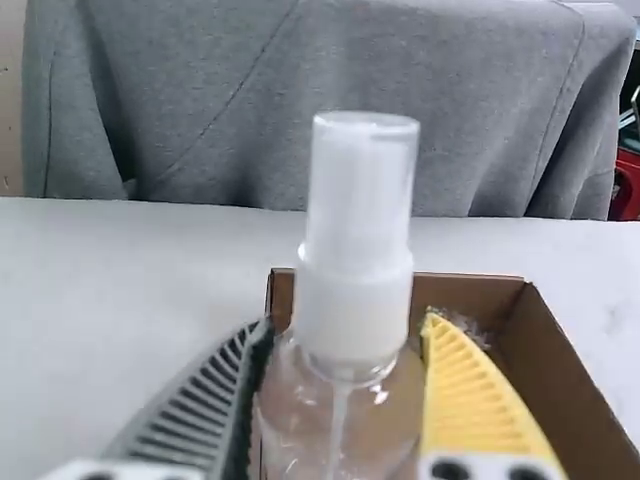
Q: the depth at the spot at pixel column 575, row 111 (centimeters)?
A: ~41.5 centimeters.
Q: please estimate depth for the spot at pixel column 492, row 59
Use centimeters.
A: ~38.2 centimeters.
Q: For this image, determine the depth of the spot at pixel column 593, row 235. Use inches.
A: ~17.9 inches.
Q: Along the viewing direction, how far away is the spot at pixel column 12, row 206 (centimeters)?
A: ~39.1 centimeters.
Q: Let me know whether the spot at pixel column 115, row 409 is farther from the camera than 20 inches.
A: No.
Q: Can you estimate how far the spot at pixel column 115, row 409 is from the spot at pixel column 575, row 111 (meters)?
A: ~0.438 meters.
